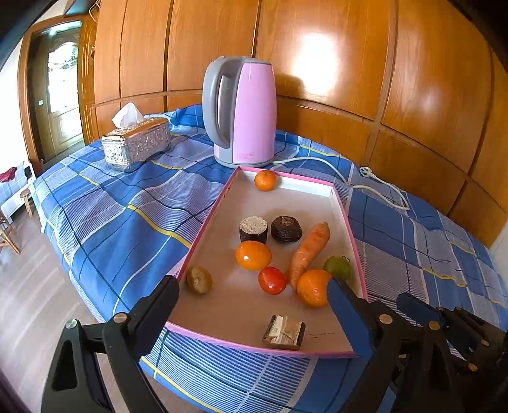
If a scanner bar swept this photo starting at its right side, which would it pass over sooner, the pink kettle at (238, 85) or the green tomato at (337, 266)?
=> the green tomato
Pushing the green tomato at (337, 266) rightward: does that bring it nearer the image centre?
=> no
